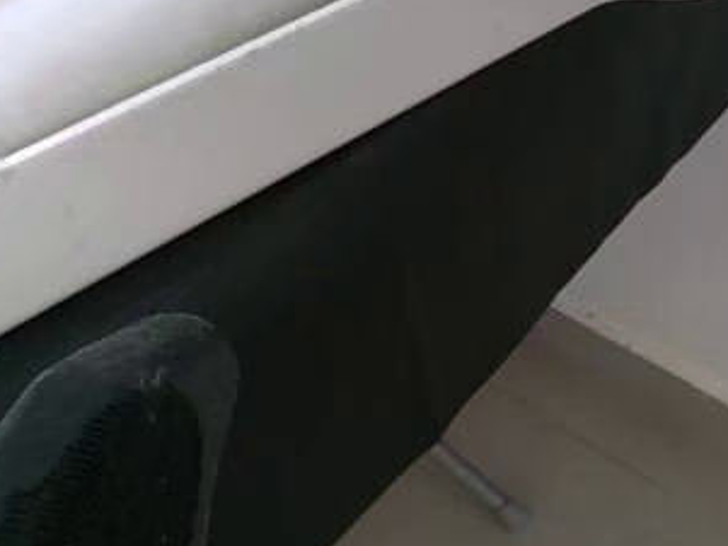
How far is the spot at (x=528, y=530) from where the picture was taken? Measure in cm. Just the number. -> 88.7
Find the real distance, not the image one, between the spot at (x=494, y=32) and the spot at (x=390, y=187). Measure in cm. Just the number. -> 4.2
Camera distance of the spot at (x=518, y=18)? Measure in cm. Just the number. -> 21.5
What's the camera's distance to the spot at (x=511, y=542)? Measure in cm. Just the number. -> 88.3
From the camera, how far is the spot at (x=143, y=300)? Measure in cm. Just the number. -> 19.1
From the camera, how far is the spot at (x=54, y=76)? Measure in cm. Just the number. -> 17.4
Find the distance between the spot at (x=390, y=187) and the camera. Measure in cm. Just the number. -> 21.9
